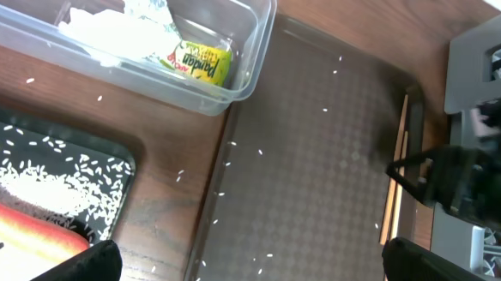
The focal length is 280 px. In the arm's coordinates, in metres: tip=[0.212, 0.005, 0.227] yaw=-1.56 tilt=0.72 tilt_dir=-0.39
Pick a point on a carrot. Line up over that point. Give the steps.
Carrot: pixel (39, 236)
Spot straight below the gripper: (184, 221)
Offset right in the image ~ -0.129 m
Offset up in the image ~ -0.013 m
Image right, in the arm's axes = (cos(yaw), sin(yaw)) = (cos(-1.56), sin(-1.56)) = (0.011, -1.000)
Image up, in the arm's axes = (-sin(yaw), cos(yaw)) = (1.000, 0.011)
Move = offset right * image right + offset up * image up = -0.129 * (0.011, -1.000) + (-0.013) * (1.000, 0.011) = (-0.014, 0.129) m
New position = tip + move = (0.212, 0.005) + (-0.014, 0.129) = (0.198, 0.134) m
Length of the move = sqrt((-0.014)**2 + 0.129**2) = 0.130 m
Lined up before moving (within 0.02 m)? 0.130 >= 0.02, so no
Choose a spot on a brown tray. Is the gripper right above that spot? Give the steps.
Brown tray: pixel (286, 253)
Spot straight below the gripper: (184, 221)
Offset right in the image ~ 0.127 m
Offset up in the image ~ -0.038 m
Image right, in the arm's axes = (cos(yaw), sin(yaw)) = (cos(-1.56), sin(-1.56)) = (0.011, -1.000)
Image up, in the arm's axes = (-sin(yaw), cos(yaw)) = (1.000, 0.011)
Move = offset right * image right + offset up * image up = 0.127 * (0.011, -1.000) + (-0.038) * (1.000, 0.011) = (-0.037, -0.127) m
New position = tip + move = (0.212, 0.005) + (-0.037, -0.127) = (0.175, -0.122) m
Length of the move = sqrt((-0.037)**2 + (-0.127)**2) = 0.132 m
Lined up (within 0.02 m)? 0.132 >= 0.02, so no
